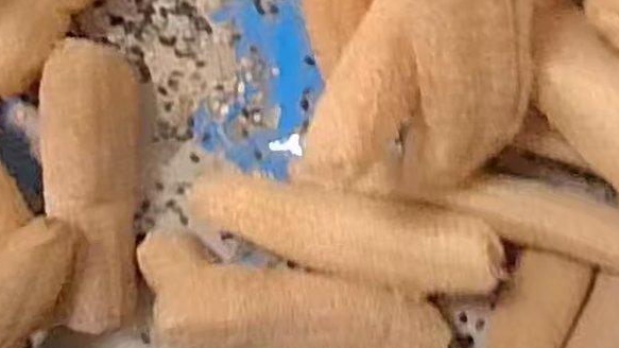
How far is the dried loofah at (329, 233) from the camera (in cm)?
62.8
